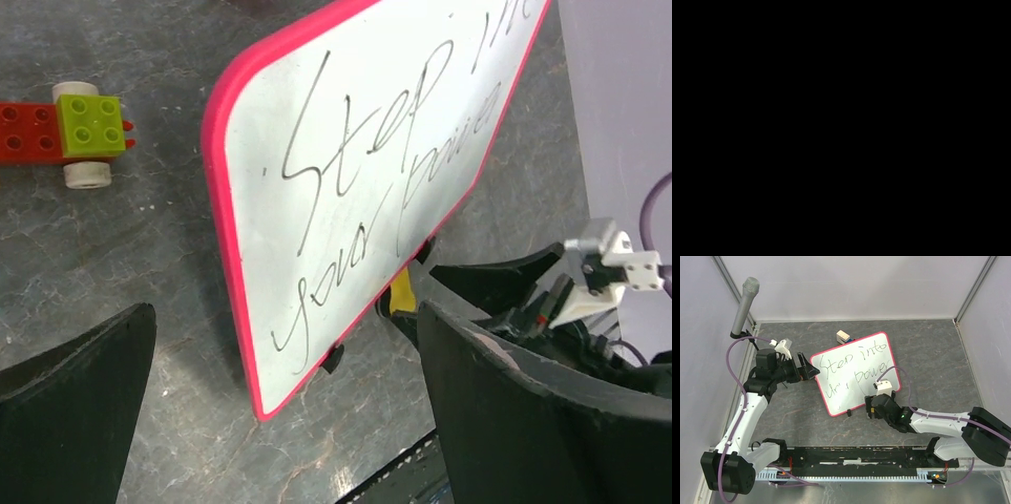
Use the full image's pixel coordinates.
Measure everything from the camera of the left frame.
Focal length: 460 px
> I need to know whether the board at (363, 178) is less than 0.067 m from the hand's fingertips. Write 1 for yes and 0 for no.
0
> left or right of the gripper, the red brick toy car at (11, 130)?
left
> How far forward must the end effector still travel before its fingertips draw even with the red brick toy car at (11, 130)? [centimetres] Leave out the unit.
13.1
